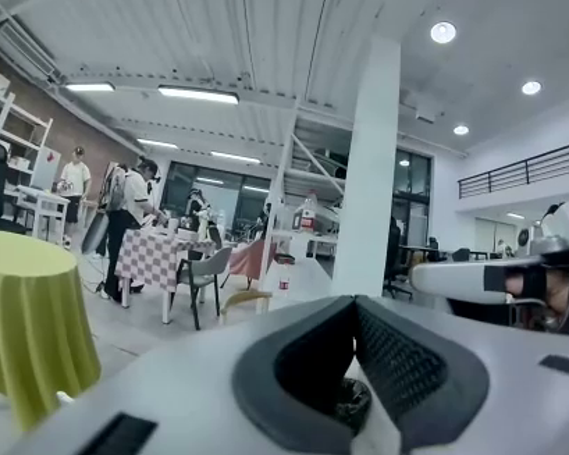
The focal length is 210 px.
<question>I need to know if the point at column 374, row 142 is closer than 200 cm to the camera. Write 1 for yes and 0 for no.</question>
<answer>1</answer>
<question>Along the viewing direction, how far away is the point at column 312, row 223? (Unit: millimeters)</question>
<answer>1416 mm.</answer>
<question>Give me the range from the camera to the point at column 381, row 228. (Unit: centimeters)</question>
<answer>109.7 cm.</answer>
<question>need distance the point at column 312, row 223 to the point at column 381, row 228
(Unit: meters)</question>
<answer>0.484 m.</answer>
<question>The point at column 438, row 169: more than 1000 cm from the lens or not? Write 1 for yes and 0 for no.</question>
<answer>0</answer>
